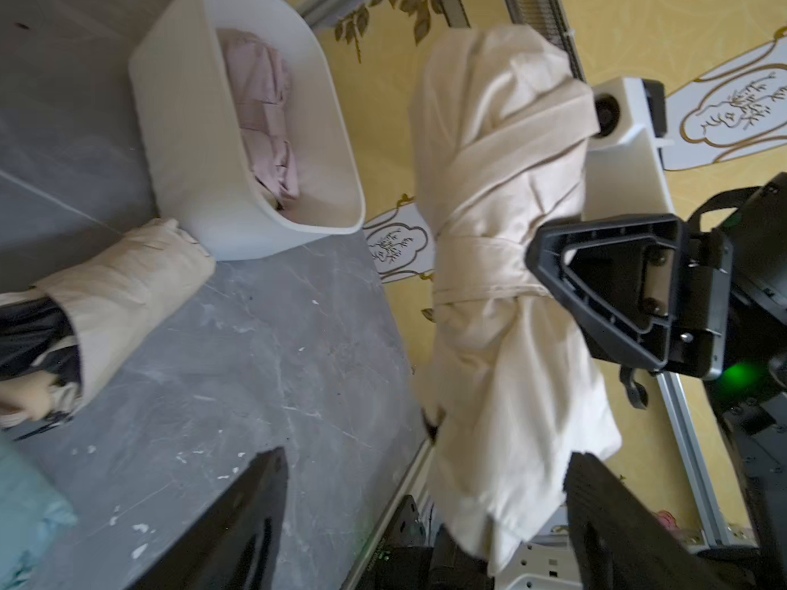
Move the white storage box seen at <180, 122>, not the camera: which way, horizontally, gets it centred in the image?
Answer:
right
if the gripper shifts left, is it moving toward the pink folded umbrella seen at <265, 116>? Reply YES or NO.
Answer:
YES
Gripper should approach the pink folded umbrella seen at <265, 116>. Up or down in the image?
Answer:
up
